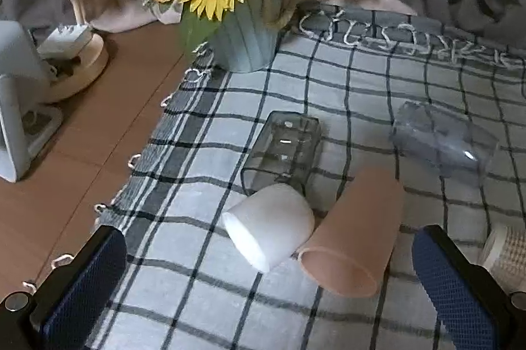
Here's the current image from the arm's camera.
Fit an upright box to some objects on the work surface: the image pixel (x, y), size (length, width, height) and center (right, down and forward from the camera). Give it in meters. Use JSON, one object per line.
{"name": "pink cup", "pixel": [348, 254], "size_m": [0.108, 0.071, 0.070], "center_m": [0.090, 0.052, 0.303]}

